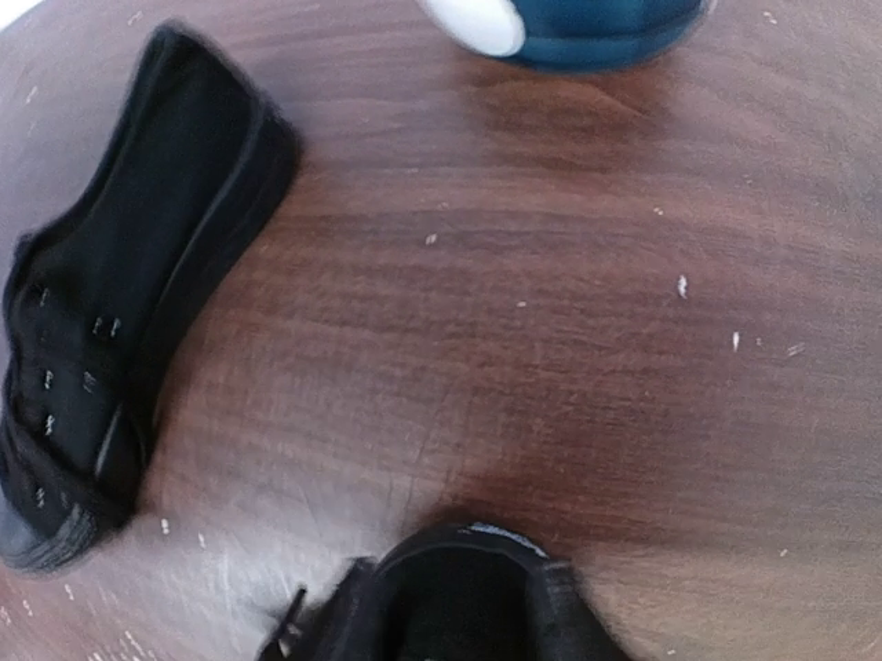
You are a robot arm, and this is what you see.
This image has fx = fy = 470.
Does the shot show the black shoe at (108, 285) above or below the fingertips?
above
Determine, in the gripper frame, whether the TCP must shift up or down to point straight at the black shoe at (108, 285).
up
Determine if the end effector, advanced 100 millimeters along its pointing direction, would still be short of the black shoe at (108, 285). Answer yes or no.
no
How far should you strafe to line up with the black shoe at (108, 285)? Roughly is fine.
left by 0.12 meters
